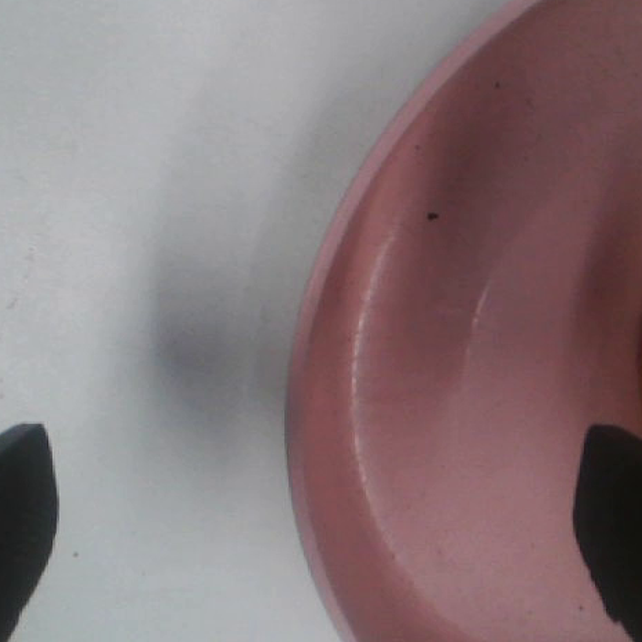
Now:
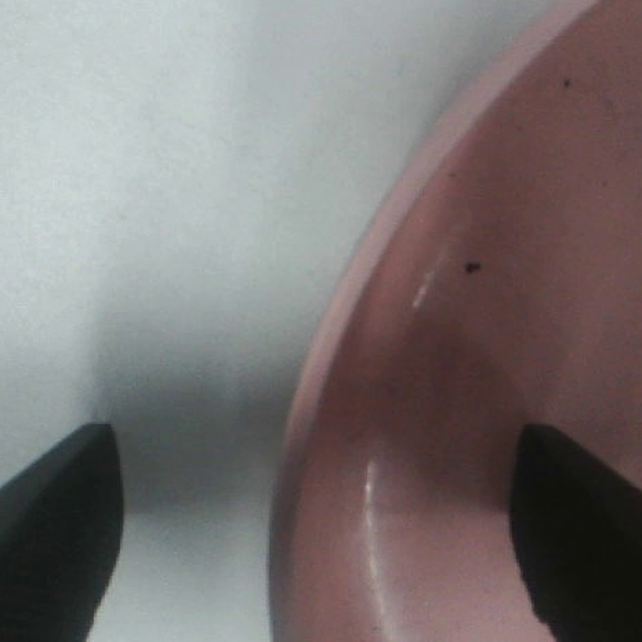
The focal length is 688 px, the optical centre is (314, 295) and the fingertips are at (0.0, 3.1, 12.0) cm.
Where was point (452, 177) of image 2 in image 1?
[414, 146]
